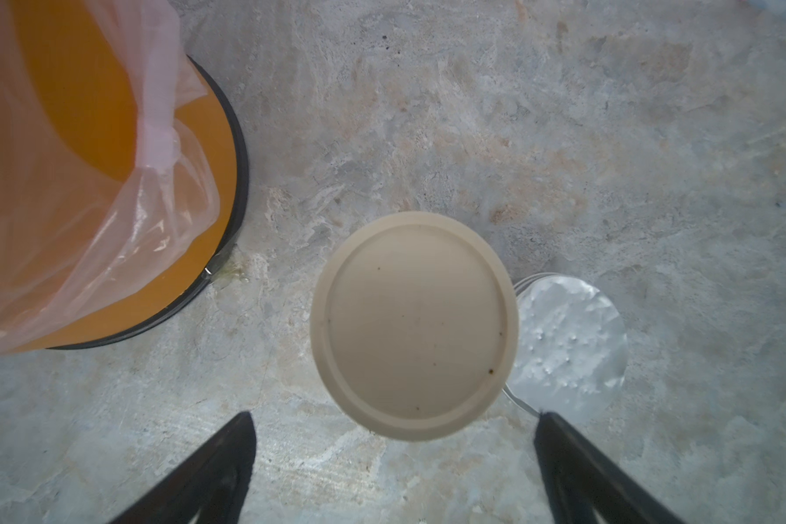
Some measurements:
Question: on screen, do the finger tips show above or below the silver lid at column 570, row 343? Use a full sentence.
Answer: In the photo, the finger tips are below the silver lid at column 570, row 343.

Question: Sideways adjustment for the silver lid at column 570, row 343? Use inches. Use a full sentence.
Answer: The side-to-side move that centers the gripper on the silver lid at column 570, row 343 is 4 inches to the right.

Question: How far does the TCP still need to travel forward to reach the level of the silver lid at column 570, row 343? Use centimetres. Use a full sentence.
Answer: Counting only the direction the gripper points, the silver lid at column 570, row 343 is ahead of the jaw tips by 8 centimetres.

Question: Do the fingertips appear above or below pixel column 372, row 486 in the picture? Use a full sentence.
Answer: In the picture, the fingertips are above pixel column 372, row 486.

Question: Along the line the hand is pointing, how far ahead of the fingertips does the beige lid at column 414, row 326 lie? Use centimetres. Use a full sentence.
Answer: The approach-axis offset between the TCP and the beige lid at column 414, row 326 is 3 centimetres.

